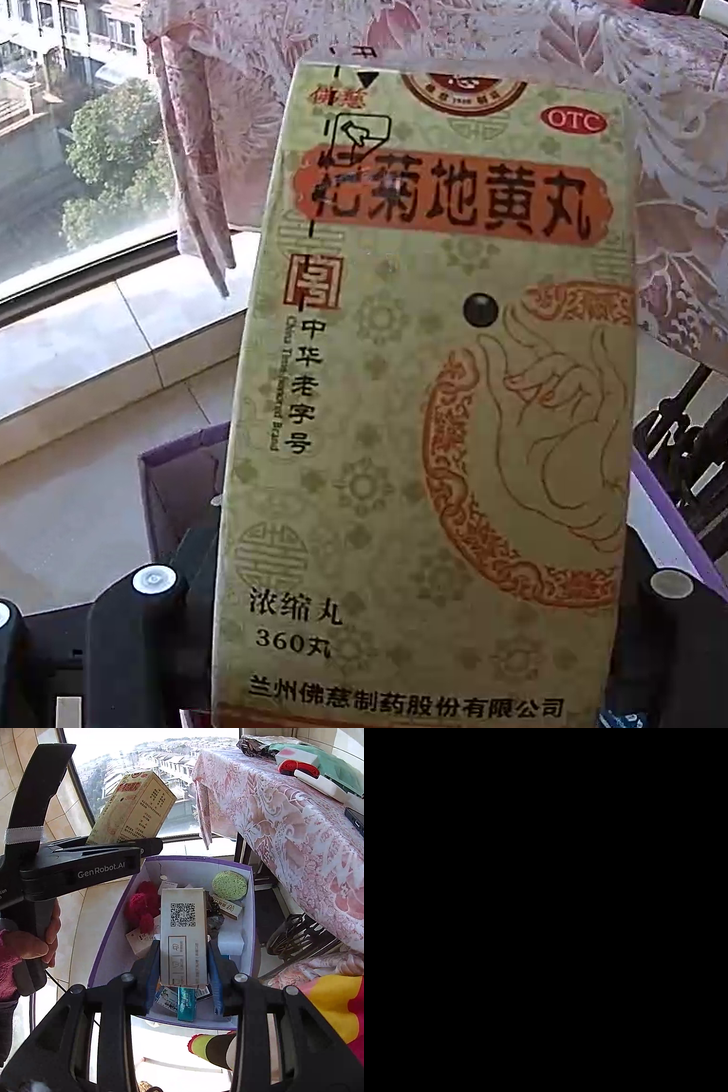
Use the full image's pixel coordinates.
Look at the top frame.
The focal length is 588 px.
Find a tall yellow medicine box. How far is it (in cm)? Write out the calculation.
Location: (430, 403)
Edge pixels: (236, 391), (631, 427)
Apparent size = √((631 − 236)² + (427 − 391)²) = 397 px
Physical size ≈ 4.9 cm
Depth = focal length × physical size ÷ apparent size = 588 × 4.9 ÷ 397 = 7.3 cm
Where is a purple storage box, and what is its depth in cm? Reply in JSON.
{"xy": [172, 469], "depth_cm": 26.3}
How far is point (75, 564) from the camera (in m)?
0.692
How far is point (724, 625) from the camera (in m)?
0.065
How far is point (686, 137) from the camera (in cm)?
21.6
